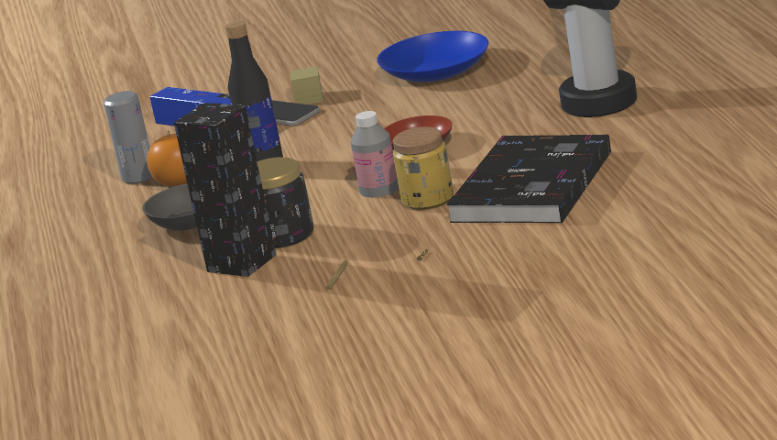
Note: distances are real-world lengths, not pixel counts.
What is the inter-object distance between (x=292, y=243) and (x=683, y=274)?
22.62 inches

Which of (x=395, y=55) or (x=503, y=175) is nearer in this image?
(x=503, y=175)

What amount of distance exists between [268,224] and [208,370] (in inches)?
12.87

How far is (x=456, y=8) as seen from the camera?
380.2 centimetres

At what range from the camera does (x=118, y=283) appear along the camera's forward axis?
295.7 cm

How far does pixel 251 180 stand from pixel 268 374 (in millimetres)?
358

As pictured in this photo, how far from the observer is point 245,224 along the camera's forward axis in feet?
9.47

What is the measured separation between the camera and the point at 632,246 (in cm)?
278.9

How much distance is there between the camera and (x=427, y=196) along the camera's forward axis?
9.833 ft

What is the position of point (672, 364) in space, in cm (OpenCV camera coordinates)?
(32.5, 16.5, 248.1)

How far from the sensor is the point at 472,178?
3.02 m

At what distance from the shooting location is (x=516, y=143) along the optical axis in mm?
3105

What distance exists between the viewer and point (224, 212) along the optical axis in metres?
2.88

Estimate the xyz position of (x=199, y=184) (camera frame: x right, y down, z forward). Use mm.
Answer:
(-251, -47, 2878)

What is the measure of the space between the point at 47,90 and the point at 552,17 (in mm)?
885

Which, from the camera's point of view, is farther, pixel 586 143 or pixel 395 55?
pixel 395 55

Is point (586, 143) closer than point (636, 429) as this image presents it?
No
